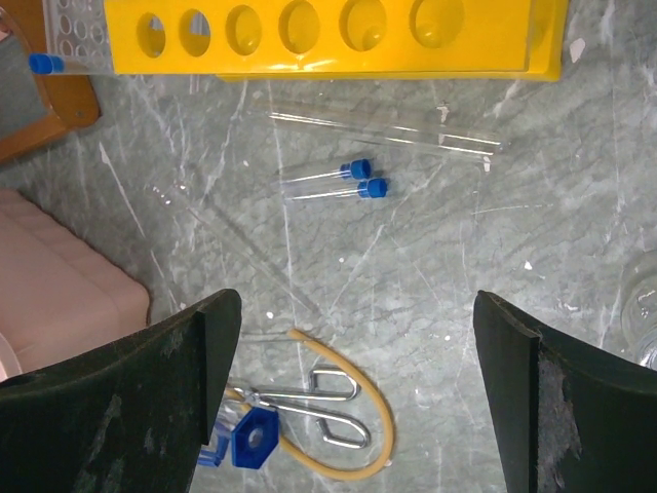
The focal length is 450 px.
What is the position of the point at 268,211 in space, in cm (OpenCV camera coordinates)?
(-4.7, -2.8, 36.2)

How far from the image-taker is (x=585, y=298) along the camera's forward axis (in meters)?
0.250

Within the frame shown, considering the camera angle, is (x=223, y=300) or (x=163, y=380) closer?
(x=163, y=380)

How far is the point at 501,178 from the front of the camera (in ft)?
0.841

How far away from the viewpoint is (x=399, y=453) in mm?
366

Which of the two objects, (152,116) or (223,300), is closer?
(223,300)

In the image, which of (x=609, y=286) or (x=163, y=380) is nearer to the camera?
(x=163, y=380)

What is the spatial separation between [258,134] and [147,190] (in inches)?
5.92

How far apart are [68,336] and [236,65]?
0.301m

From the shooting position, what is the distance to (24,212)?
0.521 meters

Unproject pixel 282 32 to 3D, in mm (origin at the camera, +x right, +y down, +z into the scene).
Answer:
(-20, -97, 205)

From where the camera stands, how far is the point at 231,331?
143mm

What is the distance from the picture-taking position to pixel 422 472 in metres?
0.359

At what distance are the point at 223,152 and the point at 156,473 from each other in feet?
0.997

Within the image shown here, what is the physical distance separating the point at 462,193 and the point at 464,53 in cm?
12.0

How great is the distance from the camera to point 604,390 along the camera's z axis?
61 millimetres

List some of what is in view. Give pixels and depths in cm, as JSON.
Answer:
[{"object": "yellow rack", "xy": [325, 63], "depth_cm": 19.6}, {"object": "table", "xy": [567, 185], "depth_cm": 23.8}]

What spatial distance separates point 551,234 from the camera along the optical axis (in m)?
0.250
